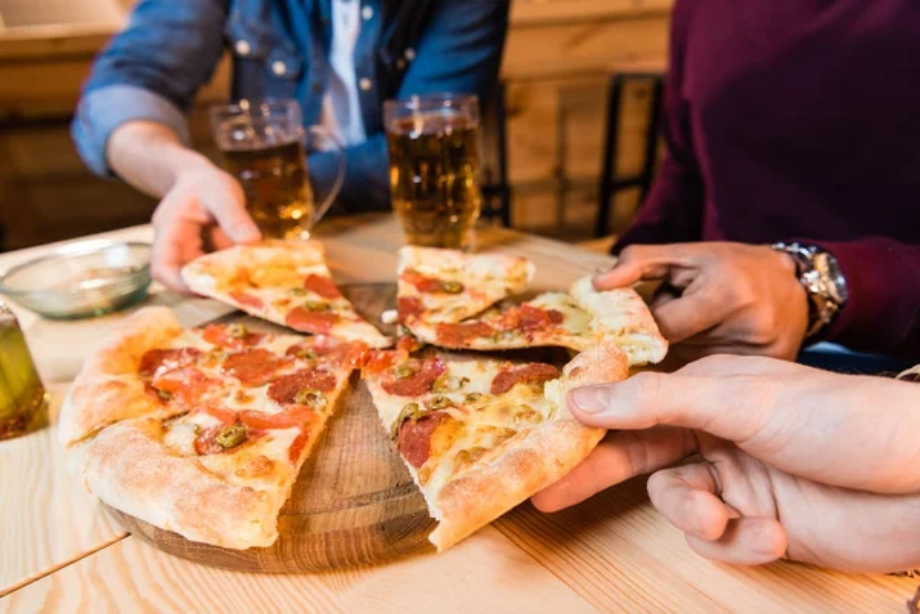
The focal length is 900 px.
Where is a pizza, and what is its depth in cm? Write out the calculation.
Location: (203, 424)
Endpoints: (68, 445), (347, 384)
Apparent size = √((347 − 68)² + (445 − 384)²) = 286 px
Real size ≈ 16.4 cm
Depth = focal length × real size ÷ apparent size = 900 × 16.4 ÷ 286 = 51.6 cm
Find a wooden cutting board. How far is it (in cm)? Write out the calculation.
Location: (331, 490)
Endpoints: (258, 570), (393, 284)
Apparent size = √((393 − 258)² + (570 − 284)²) = 316 px
Real size ≈ 15.7 cm
Depth = focal length × real size ÷ apparent size = 900 × 15.7 ÷ 316 = 44.7 cm
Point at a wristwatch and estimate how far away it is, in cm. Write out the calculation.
Location: (818, 283)
Endpoints: (801, 243), (830, 323)
Apparent size = √((830 − 801)² + (323 − 243)²) = 85 px
Real size ≈ 5.3 cm
Depth = focal length × real size ÷ apparent size = 900 × 5.3 ÷ 85 = 56.1 cm
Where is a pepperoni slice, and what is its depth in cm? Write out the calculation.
Location: (279, 418)
Endpoints: (239, 421), (318, 416)
Apparent size = √((318 − 239)² + (421 − 416)²) = 79 px
Real size ≈ 4.5 cm
Depth = focal length × real size ÷ apparent size = 900 × 4.5 ÷ 79 = 51.3 cm
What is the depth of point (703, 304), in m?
0.53
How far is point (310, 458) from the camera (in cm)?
50.1
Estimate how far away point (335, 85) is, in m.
1.00
